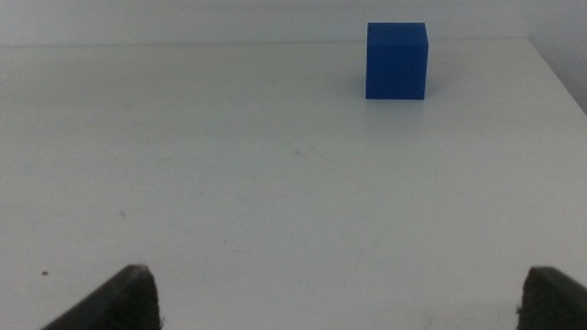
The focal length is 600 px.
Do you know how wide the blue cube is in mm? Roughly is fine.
49 mm.
